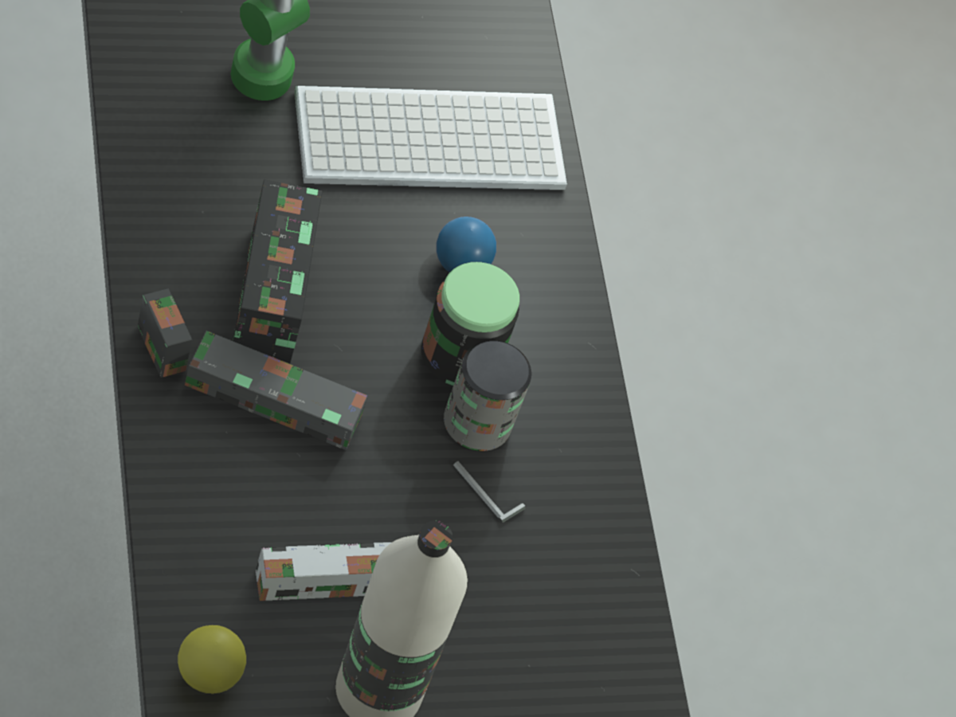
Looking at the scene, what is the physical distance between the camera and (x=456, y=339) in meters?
3.026

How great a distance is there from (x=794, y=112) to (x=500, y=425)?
5.214 ft

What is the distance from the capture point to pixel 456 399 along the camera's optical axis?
3.011 metres

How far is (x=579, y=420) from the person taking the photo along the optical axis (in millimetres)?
3105

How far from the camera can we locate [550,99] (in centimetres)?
332.9

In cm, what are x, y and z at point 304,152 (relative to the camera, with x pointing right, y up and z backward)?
(-19.4, 23.0, -321.5)

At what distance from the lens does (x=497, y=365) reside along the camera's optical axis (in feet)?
9.805

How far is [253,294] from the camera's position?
2.996 metres

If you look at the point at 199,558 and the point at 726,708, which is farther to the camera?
the point at 726,708

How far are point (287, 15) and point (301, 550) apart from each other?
63.4 centimetres

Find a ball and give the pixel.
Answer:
(212, 659)

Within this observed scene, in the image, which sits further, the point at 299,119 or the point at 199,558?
the point at 299,119

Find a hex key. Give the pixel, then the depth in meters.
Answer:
(486, 498), 3.019 meters

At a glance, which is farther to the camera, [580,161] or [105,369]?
[105,369]

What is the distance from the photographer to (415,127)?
3262 mm

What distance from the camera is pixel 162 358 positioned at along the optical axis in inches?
118.37

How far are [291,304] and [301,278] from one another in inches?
1.43

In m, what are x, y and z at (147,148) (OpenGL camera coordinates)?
(-0.367, 0.233, -3.192)

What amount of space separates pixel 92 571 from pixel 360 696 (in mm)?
1044
